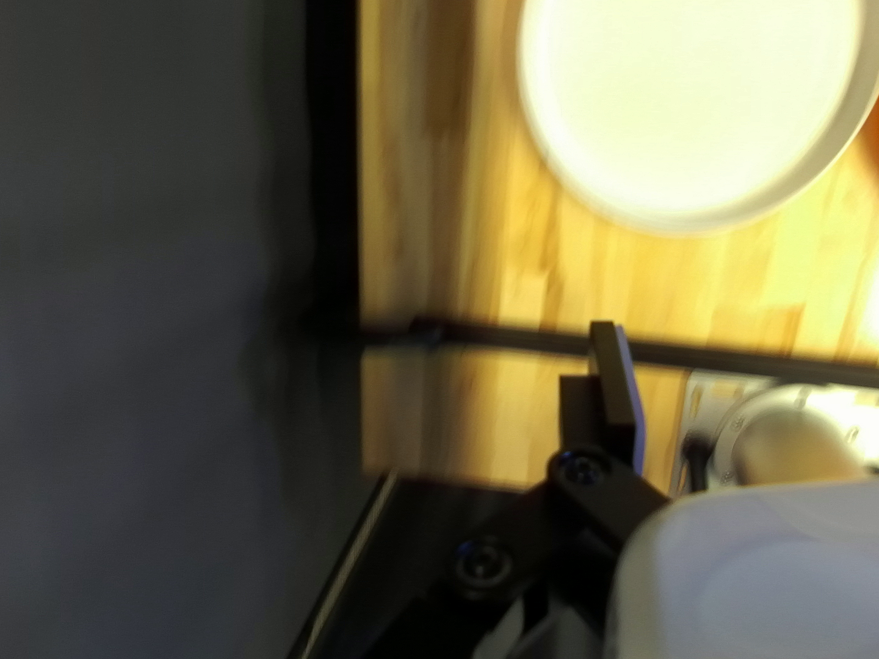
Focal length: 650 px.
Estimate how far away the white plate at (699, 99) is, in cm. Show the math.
Real span: about 23.5 cm
Opposite edges: (527, 116), (866, 116)
Span in pixels = 866 - 527 = 339 px
Distance from the camera = focal length * real span / span in pixels = 650 * 23.5 / 339 = 45.1 cm
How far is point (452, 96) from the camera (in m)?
0.486
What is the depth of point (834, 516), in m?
0.074
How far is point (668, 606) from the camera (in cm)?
6.7
